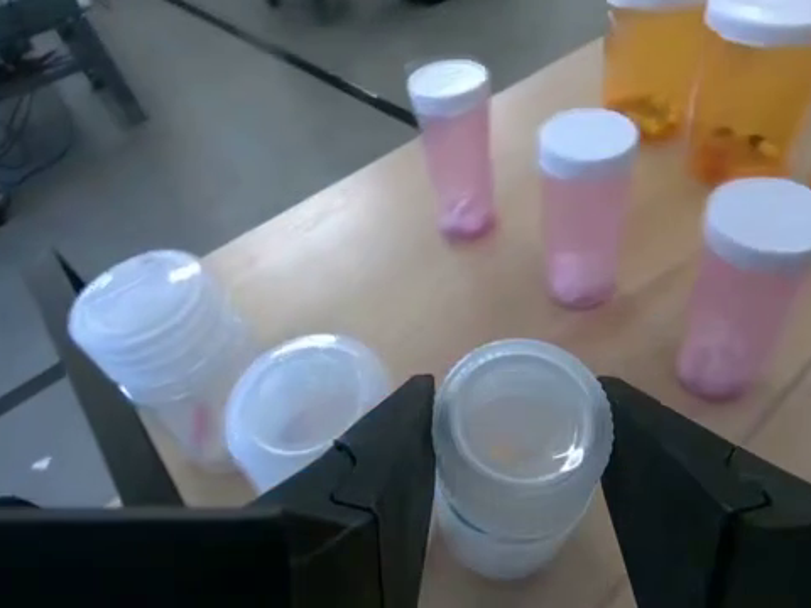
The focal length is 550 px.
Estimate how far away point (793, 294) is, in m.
0.126
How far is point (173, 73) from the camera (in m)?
2.731
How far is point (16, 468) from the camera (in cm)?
132.3
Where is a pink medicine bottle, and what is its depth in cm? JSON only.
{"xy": [450, 81], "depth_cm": 18.0}
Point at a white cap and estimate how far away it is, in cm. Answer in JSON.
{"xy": [769, 218], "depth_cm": 12.2}
